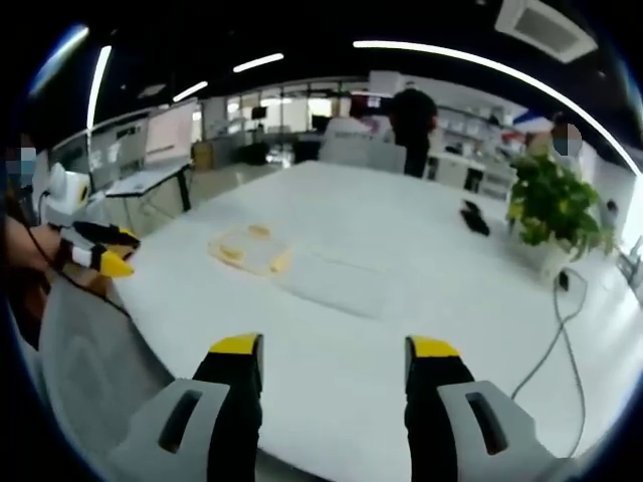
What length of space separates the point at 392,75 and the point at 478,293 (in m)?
5.572

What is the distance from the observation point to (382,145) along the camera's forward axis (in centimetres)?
111.2

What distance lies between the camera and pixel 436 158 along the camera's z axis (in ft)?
7.962

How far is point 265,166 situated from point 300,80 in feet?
8.394

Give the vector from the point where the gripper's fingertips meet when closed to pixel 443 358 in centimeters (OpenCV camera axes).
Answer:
(3.8, -0.5, -5.3)

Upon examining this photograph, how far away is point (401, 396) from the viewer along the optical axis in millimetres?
193

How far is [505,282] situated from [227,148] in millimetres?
5512

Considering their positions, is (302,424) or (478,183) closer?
(302,424)

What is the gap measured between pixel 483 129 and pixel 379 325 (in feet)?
16.996

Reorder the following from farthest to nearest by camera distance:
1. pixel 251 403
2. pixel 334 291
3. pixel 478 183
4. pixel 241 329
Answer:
1. pixel 478 183
2. pixel 334 291
3. pixel 241 329
4. pixel 251 403

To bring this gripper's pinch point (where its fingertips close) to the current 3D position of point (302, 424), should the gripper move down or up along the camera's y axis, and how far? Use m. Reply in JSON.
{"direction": "down", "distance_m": 0.135}

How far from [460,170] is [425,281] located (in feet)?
8.912

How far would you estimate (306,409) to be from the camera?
0.181 meters

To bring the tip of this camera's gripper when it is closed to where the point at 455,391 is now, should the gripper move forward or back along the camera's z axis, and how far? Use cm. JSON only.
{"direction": "back", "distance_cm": 7.6}

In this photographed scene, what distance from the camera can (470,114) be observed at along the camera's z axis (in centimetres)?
360.1

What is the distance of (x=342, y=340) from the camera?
263mm

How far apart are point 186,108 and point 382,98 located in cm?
300.6

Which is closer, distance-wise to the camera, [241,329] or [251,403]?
[251,403]

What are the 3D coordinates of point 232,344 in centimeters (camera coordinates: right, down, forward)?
(-4.7, 4.8, 8.6)

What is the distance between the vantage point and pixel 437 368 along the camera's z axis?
70mm

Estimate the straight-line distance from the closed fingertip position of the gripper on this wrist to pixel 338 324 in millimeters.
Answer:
168

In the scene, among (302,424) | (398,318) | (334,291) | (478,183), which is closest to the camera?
(302,424)

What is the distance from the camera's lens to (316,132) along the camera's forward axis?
4524mm

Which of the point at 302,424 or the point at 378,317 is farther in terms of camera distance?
the point at 378,317

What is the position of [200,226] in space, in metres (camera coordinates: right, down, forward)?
(-0.360, -0.049, 0.513)

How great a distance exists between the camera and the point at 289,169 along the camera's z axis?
104.5 cm

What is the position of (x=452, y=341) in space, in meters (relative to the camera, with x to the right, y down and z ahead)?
(0.178, 0.143, 0.252)
